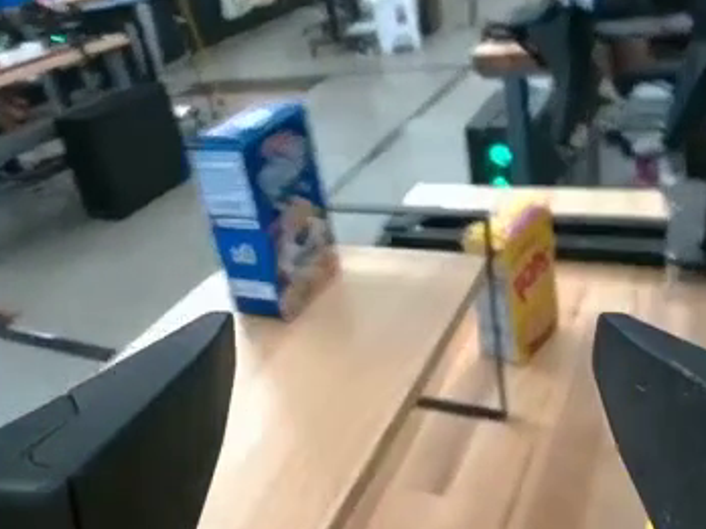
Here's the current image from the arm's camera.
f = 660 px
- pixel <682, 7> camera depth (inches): 14.0
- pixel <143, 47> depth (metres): 3.893
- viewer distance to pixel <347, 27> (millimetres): 5257
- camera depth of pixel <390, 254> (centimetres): 47.7
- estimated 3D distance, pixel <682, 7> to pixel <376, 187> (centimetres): 293.9
